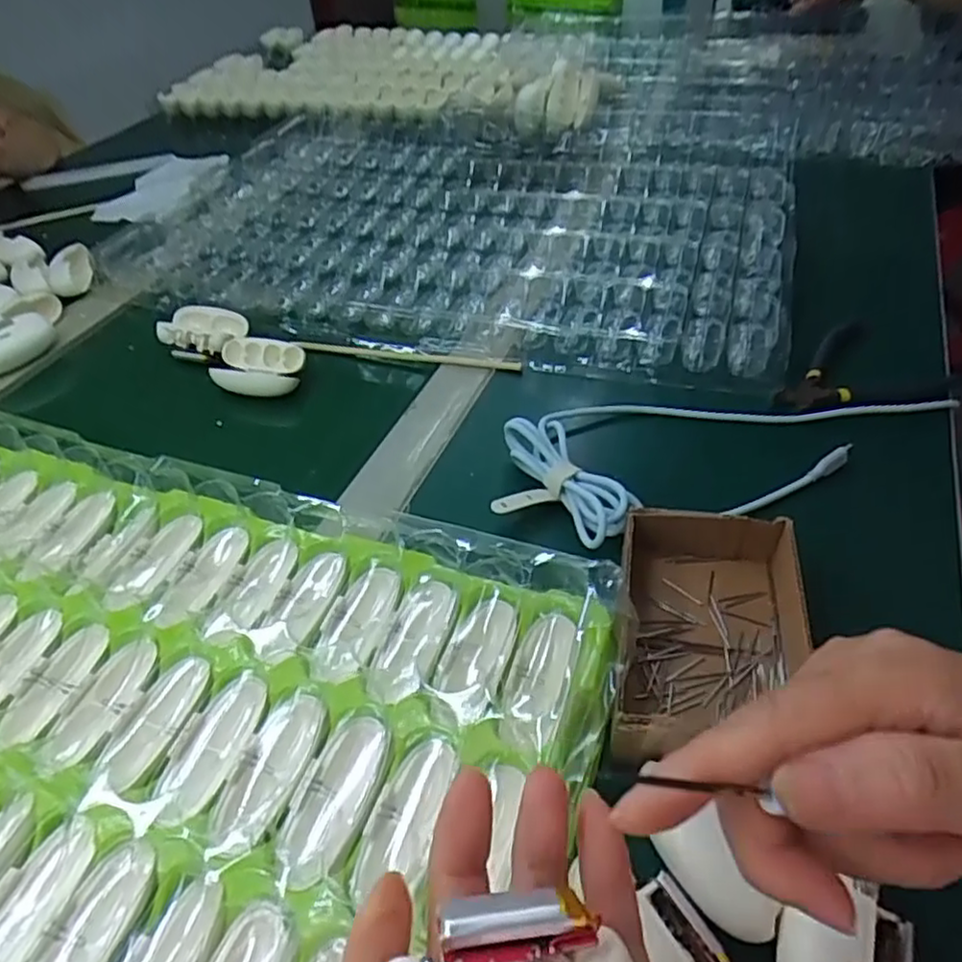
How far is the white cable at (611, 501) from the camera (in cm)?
41.2
